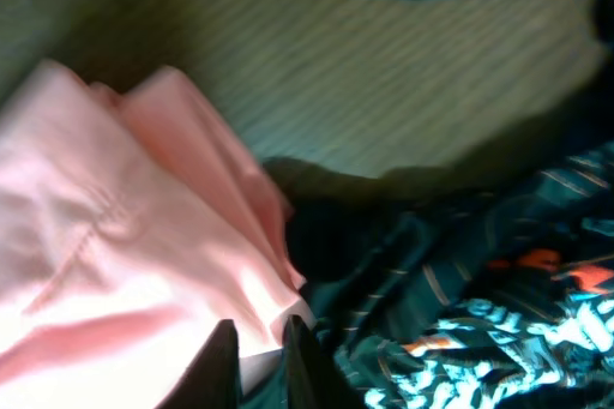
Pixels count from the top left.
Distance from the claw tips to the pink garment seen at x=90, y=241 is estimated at 8.4 cm.
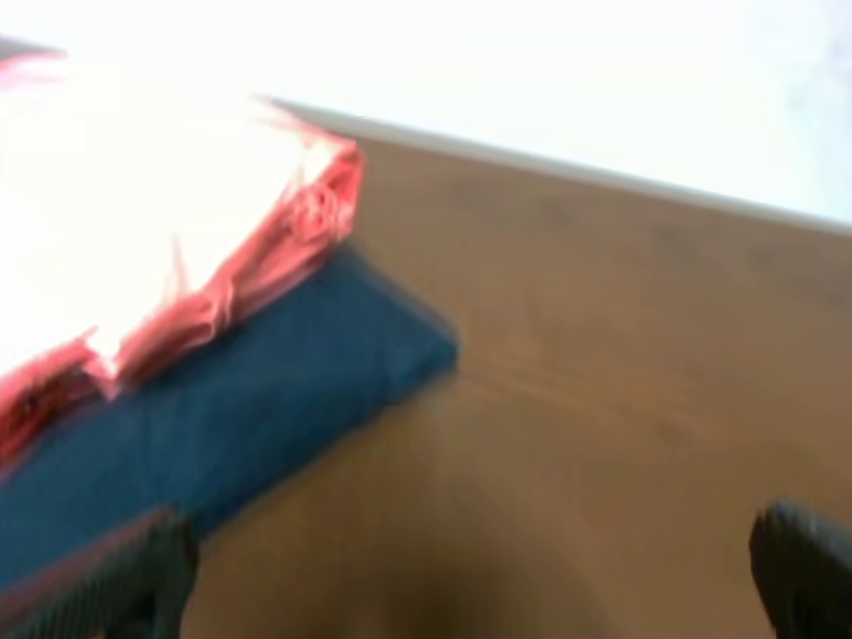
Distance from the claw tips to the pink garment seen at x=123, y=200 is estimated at 21.4 cm.
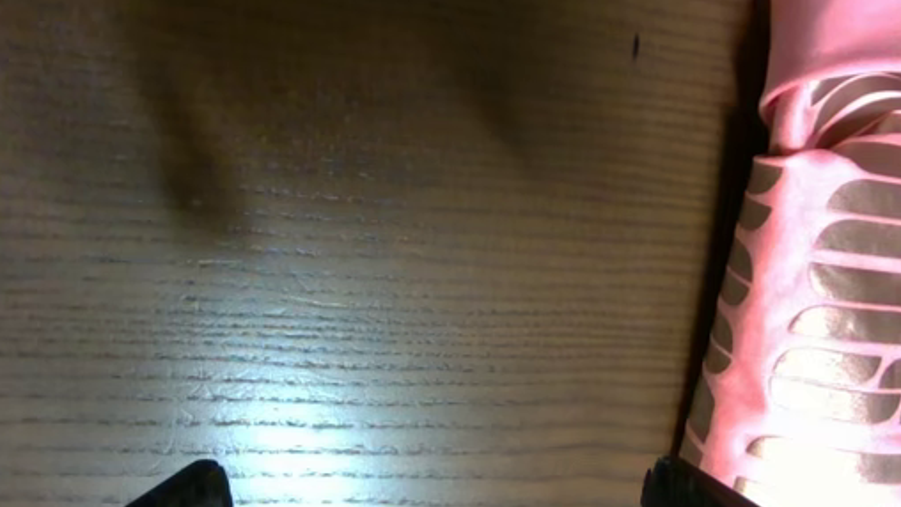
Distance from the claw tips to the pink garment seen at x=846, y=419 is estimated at 16.8 cm.
